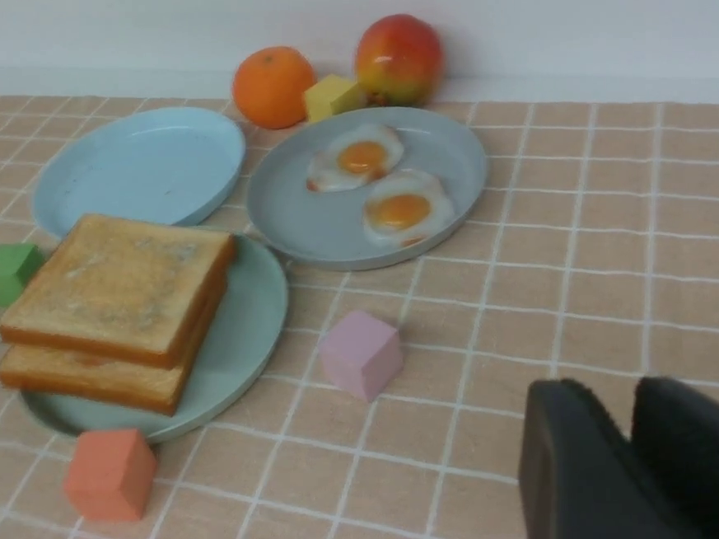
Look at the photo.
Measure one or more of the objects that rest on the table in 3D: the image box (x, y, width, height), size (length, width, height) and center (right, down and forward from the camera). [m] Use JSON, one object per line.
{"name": "orange-red block", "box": [63, 429, 93, 93], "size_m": [0.039, 0.037, 0.034], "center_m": [-0.137, 0.119, 0.414]}
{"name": "pink block", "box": [320, 310, 83, 92], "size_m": [0.040, 0.036, 0.034], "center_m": [0.002, 0.056, 0.447]}

